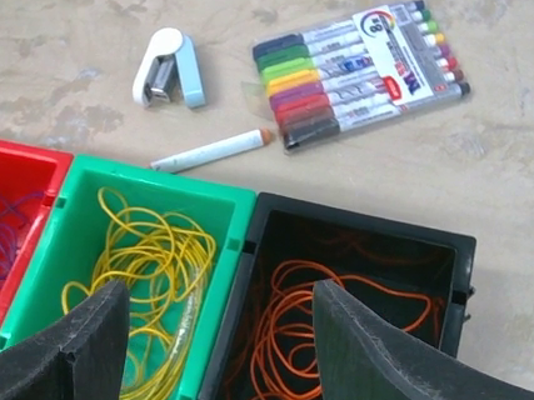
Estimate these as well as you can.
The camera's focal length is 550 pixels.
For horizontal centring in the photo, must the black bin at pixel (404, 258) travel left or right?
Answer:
left
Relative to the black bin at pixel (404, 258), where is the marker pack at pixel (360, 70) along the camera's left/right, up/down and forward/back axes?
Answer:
1 millimetre to the left, 138 millimetres up and 98 millimetres forward
